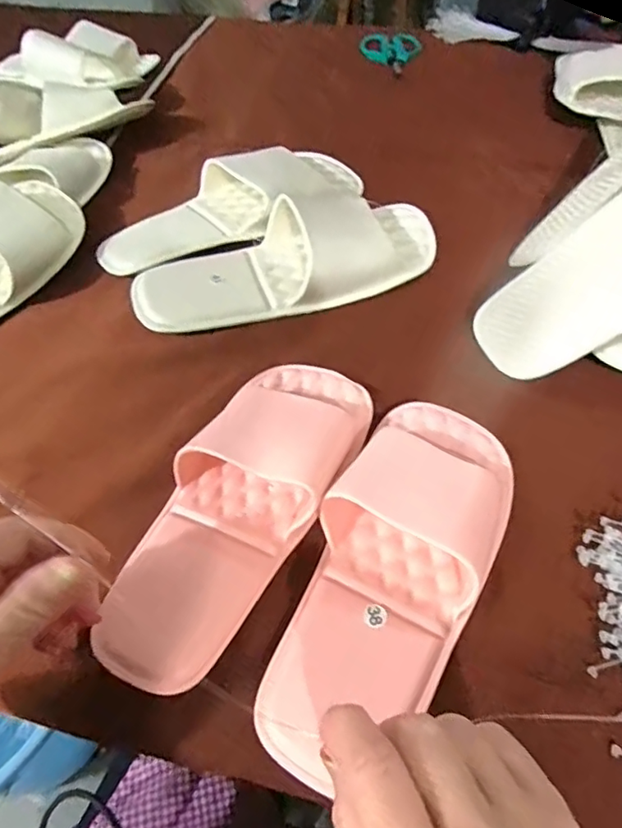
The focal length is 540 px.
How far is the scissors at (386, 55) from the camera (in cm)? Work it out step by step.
Edges: (358, 49), (421, 49)
Real size parallel to the image plane ≈ 8.9 cm
Size in the image = 421 - 358 = 63 px
Distance = focal length · real size / size in the image = 540 · 8.9 / 63 = 76.3 cm
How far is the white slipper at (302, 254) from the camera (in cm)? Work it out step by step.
Edges: (130, 289), (436, 235)
Real size parallel to the image plane ≈ 26.9 cm
Size in the image = √((436 - 130)² + (289 - 235)²) = 311 px
Distance = focal length · real size / size in the image = 540 · 26.9 / 311 = 46.7 cm
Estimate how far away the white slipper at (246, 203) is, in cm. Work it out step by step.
Edges: (96, 249), (358, 176)
Real size parallel to the image plane ≈ 26.2 cm
Size in the image = √((358 - 96)² + (249 - 176)²) = 272 px
Distance = focal length · real size / size in the image = 540 · 26.2 / 272 = 52.0 cm
